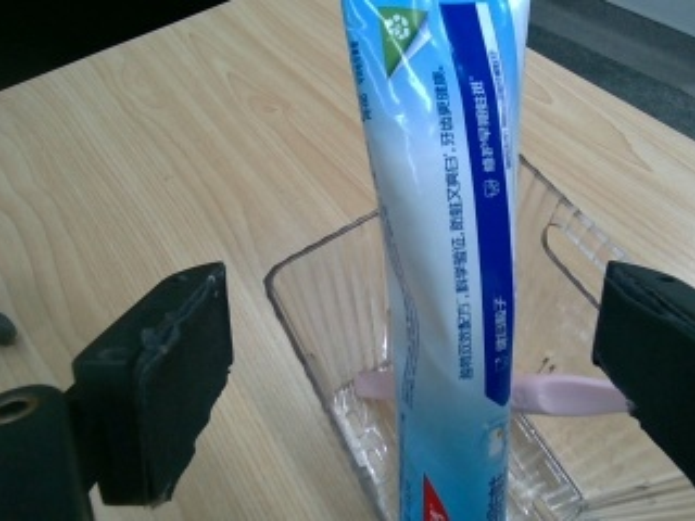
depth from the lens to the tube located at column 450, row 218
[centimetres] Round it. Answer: Around 12cm
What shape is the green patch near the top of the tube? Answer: Roughly triangular
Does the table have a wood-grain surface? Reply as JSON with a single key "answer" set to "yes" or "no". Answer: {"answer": "yes"}
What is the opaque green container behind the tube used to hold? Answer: It's clear, not green; it holds a pink item.
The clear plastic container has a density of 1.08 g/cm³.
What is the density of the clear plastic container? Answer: The clear plastic container has a density of 1.08 g/cm³.
